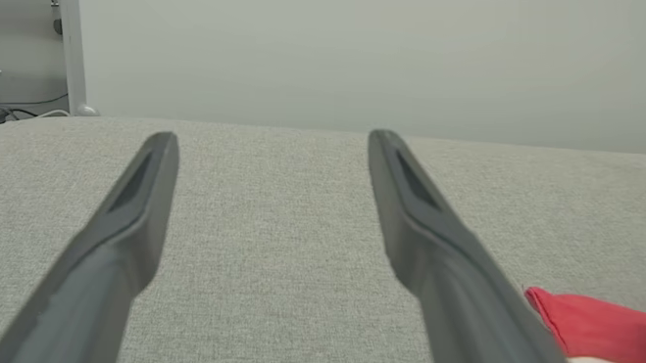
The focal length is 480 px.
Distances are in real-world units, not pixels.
What distance separates the spot at x=149, y=319 from the spot at x=514, y=140?
Answer:
About 63.7 centimetres
Quick one: depth of the spot at x=42, y=88?
Answer:
About 119.3 centimetres
What's the depth of the spot at x=261, y=274 in this frame?
Answer:
About 30.7 centimetres
Tell me the distance from the camera to the spot at x=149, y=319.
Answer:
About 26.6 centimetres
If I'm looking through this camera, how far away is the spot at x=176, y=68?
Answer:
About 66.7 centimetres
Give me the range from the camera to the spot at x=514, y=140.
Answer:
About 75.8 centimetres
